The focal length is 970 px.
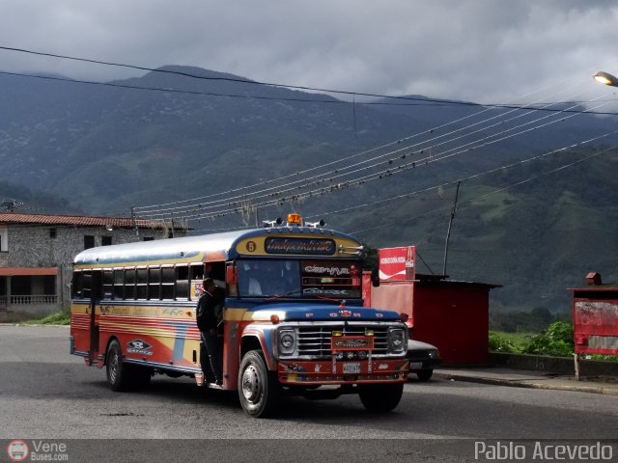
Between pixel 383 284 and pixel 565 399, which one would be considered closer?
pixel 565 399

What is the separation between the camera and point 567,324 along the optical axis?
103 feet

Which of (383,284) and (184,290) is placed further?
(383,284)

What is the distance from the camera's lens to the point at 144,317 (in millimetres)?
17812

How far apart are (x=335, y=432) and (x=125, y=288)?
7.77 meters

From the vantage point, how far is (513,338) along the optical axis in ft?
129

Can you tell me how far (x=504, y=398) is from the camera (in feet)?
56.1

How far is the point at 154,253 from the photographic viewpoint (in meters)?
17.8

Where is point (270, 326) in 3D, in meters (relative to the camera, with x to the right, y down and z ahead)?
(-0.54, 1.34, 13.70)

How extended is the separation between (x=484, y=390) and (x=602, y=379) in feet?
11.0

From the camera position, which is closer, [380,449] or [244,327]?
[380,449]

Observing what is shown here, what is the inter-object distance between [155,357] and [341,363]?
4.74 m

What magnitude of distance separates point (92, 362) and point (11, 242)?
61.5 m

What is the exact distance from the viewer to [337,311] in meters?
13.9

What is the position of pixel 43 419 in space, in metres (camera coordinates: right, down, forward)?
(-3.72, 2.64, 13.68)

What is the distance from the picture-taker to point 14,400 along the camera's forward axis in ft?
52.8

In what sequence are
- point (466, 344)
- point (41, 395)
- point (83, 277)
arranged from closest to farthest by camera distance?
1. point (41, 395)
2. point (83, 277)
3. point (466, 344)

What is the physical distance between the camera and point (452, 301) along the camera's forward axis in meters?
25.1

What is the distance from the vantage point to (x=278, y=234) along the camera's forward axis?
49.8ft

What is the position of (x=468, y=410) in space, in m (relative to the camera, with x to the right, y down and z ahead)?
(2.45, 2.75, 14.94)

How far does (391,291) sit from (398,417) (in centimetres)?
1172

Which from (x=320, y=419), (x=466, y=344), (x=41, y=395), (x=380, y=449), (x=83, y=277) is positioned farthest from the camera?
(x=466, y=344)

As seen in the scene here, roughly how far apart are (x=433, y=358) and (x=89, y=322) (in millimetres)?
7336
